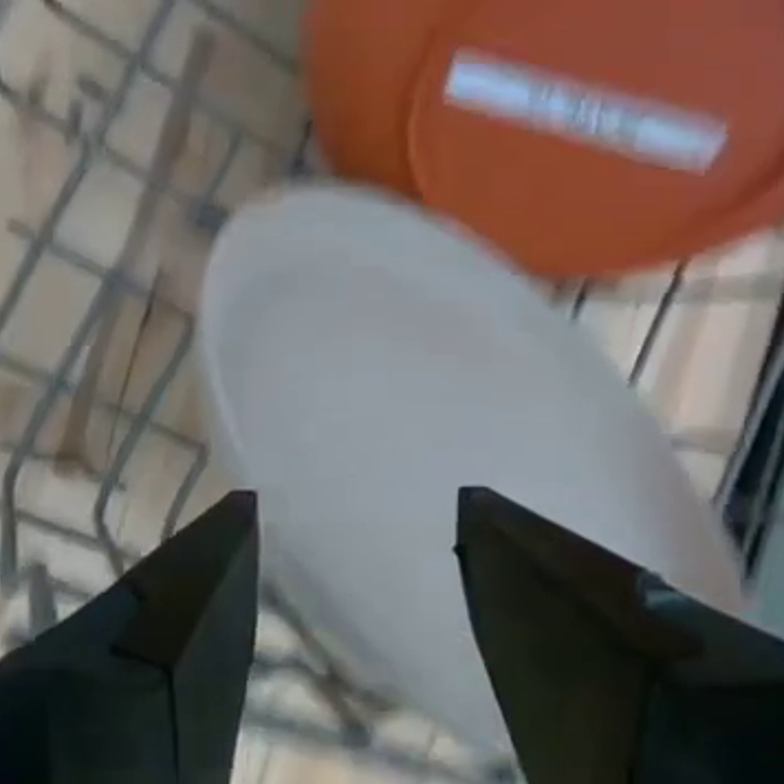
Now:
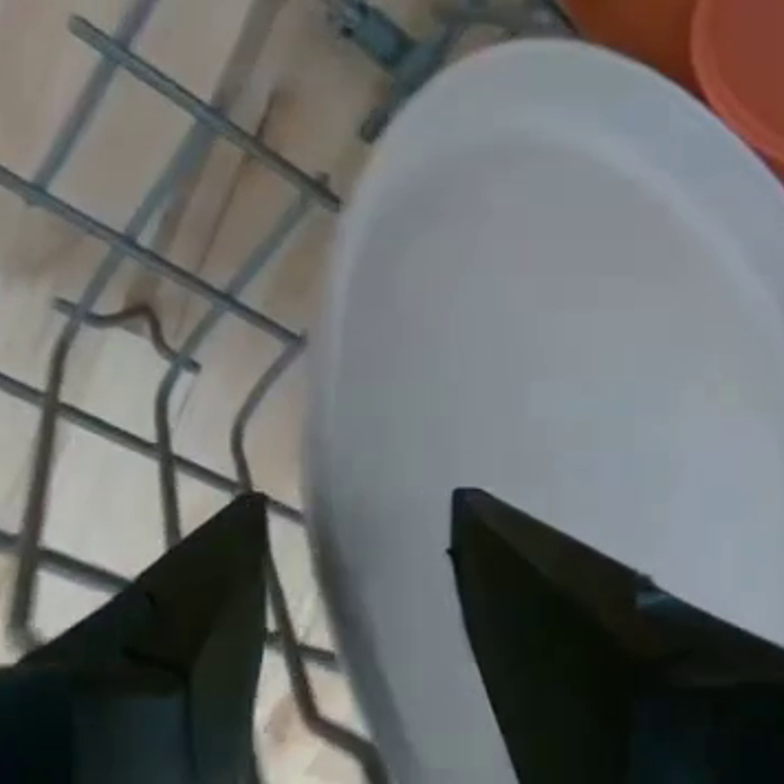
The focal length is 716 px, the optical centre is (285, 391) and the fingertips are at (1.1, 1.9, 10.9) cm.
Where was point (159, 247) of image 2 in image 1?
[86, 383]
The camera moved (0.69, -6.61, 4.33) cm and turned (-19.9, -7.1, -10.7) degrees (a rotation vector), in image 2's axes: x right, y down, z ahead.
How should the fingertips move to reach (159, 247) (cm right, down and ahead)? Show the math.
In image 1: (86, 383)
Lens distortion: small
With the camera's turn undone = (86, 383) rotated by (19.9, 7.1, 10.7) degrees = (197, 96)
Shift in y = 96 − 247 = -151 px
Pixels from centre = 96 − 391 = -295 px
Depth = (focal length × move down − pixels from centre × move ahead) ÷ shift = (716 × (-6.61) − (-295) × 4.33) ÷ (-151) = (-4732.76 − (-1277.35)) ÷ (-151) = -3455.41 ÷ (-151) = 22.9 cm
Right of the camera = (x − centre x) × depth ÷ focal length = (159 − 285) × 22.9 ÷ 716 = -4.0 cm
Down from the camera = (y − centre y) × depth ÷ focal length = (247 − 391) × 22.9 ÷ 716 = -4.6 cm
Offset = (right, down, depth) − fingertips = (-4.0, -4.6, 22.9) − (1.1, 1.9, 10.9) = (-5.1, -6.5, 12.0) cm
Is that point where the fingertips would close? no
